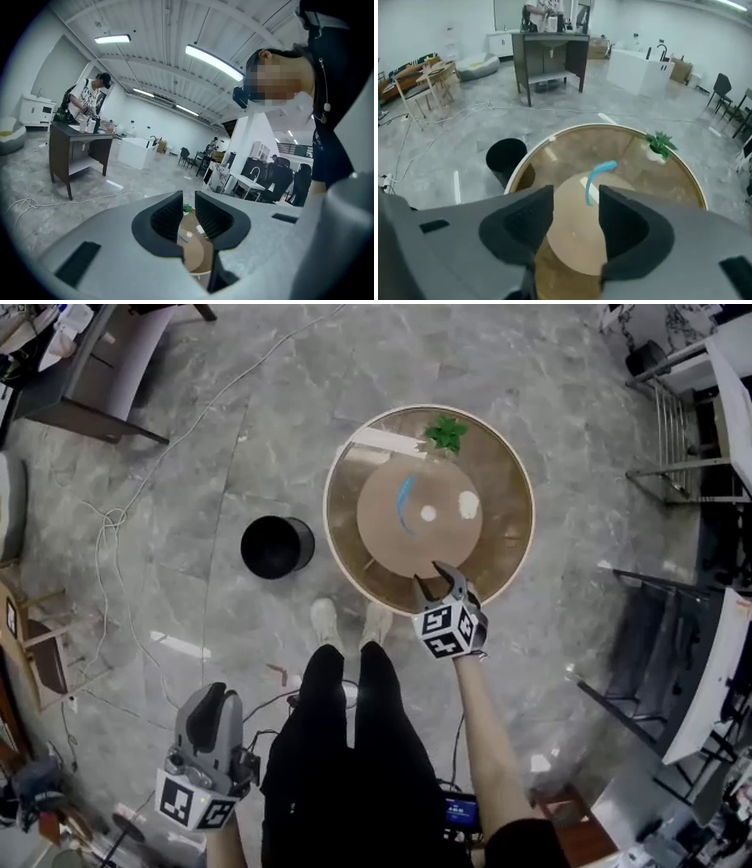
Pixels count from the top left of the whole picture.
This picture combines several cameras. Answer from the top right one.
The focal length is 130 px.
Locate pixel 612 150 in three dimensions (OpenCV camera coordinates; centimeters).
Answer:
(19.4, 0.4, 49.9)

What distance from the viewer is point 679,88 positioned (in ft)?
7.040

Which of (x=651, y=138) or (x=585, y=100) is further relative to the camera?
(x=585, y=100)

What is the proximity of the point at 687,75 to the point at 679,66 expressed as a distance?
14.51 inches

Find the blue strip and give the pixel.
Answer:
(594, 170)

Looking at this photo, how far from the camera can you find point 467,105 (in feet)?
4.300

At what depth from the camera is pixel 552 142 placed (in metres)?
0.429

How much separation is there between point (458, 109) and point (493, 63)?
1.396 metres

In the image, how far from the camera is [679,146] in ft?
3.175

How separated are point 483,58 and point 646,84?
126.66 inches

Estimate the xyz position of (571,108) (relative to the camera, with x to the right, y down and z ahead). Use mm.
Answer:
(65, -440, 1301)

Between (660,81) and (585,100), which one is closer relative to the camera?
(585,100)

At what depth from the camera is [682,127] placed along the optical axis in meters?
1.154

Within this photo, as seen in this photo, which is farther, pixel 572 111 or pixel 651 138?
pixel 572 111

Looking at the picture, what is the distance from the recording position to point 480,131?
104.1cm

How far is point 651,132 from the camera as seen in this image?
3.571ft

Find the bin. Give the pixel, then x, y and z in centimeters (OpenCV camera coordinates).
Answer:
[507, 158], at (-35.6, 5.9, 76.5)

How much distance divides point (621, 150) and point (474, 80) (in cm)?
261.5

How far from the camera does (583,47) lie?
3.694ft
